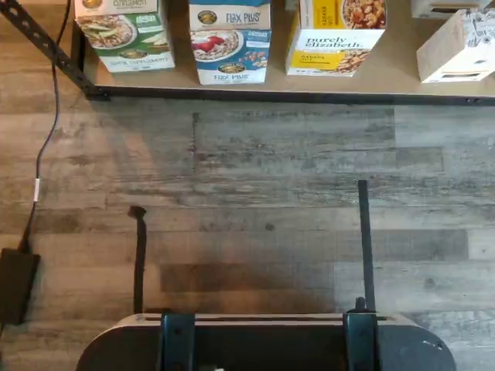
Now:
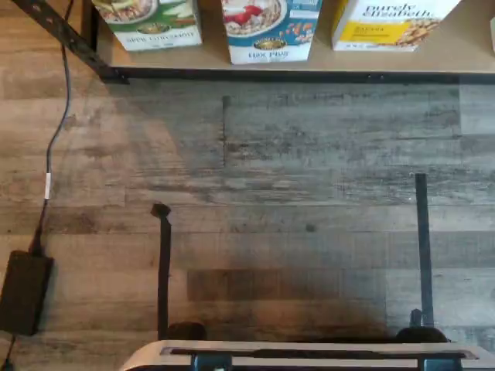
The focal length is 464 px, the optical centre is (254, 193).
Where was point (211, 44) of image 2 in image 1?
[183, 68]
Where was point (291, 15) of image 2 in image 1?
[247, 45]
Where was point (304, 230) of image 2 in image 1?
[264, 229]
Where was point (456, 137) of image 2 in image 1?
[392, 149]
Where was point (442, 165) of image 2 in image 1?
[380, 173]
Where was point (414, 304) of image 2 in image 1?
[358, 292]
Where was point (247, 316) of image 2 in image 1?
[213, 305]
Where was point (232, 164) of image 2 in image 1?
[201, 171]
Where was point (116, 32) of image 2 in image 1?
[101, 56]
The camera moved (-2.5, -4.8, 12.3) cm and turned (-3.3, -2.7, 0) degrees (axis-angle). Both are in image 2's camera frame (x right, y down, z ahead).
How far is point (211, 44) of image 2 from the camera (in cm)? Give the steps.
Same point in image 1: (183, 68)
Lens distortion: small
Corrected for the turn = (183, 68) rotated by (3.3, 2.7, 0) degrees = (204, 40)
Disparity in x = 204 - 211 = -7 px, too small to triangulate
Depth ~ 77.0 cm
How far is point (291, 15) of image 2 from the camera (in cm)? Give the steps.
Same point in image 1: (247, 45)
Lens distortion: small
Corrected for the turn = (247, 45) rotated by (3.3, 2.7, 0) degrees = (269, 15)
Disparity in x = 269 - 291 = -22 px
Pixels from centre = 269 - 254 = 15 px
Depth = (focal length * move right - pixels from centre * move ahead) / disparity = (464 * (-2.5) - 15 * 12.3) / (-22) = (-1160 - 184.5) / (-22) = -1344.5 / (-22) = 61.1 cm
